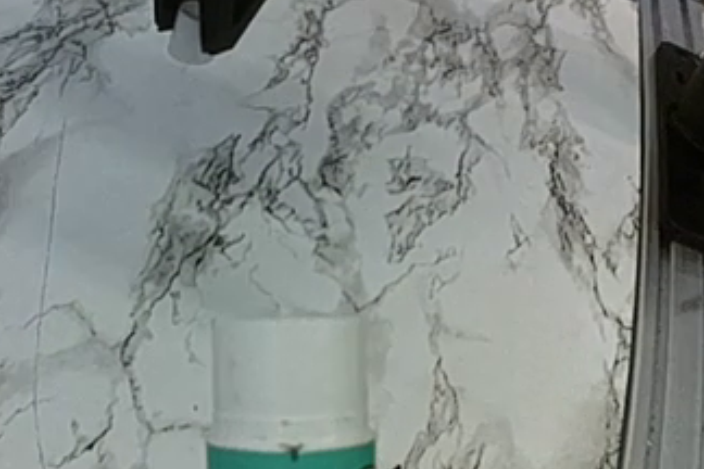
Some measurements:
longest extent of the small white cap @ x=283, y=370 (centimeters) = 1.6
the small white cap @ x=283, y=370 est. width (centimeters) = 1.1
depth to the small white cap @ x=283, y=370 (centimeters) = 7.3
